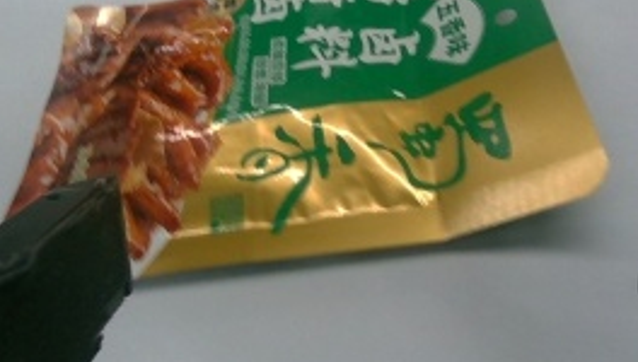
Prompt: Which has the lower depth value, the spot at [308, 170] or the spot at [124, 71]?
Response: The spot at [308, 170]

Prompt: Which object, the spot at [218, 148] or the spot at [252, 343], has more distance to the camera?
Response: The spot at [218, 148]

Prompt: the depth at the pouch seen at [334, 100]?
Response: 20.4 cm

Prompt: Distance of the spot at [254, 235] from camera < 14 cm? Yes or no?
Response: No

